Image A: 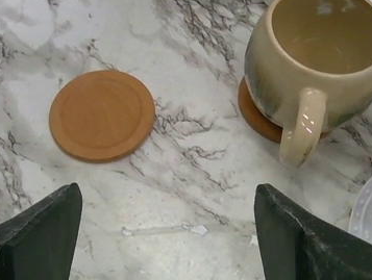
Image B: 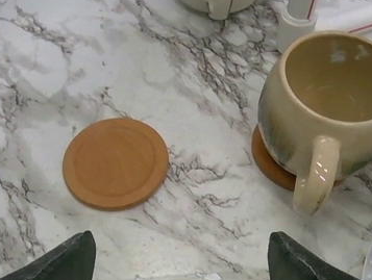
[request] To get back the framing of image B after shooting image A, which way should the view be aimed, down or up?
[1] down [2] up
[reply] [2]
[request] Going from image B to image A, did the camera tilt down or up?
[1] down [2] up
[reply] [1]
